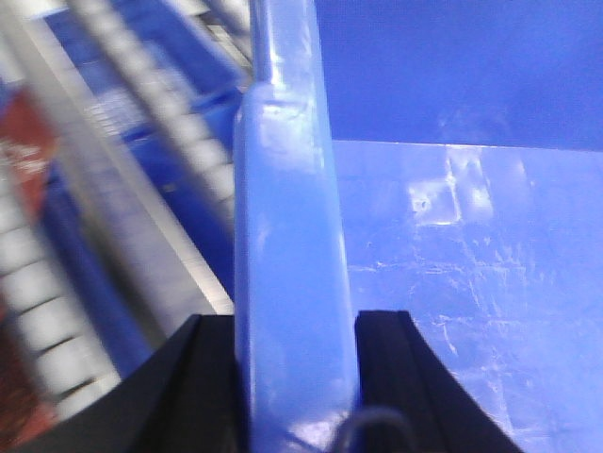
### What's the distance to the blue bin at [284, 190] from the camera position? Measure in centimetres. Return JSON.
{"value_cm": 10.4}

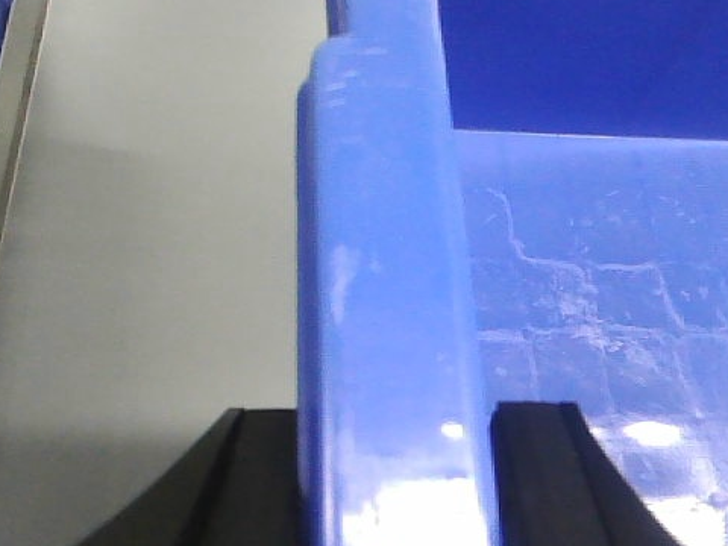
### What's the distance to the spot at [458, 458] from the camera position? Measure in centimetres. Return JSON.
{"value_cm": 8.2}

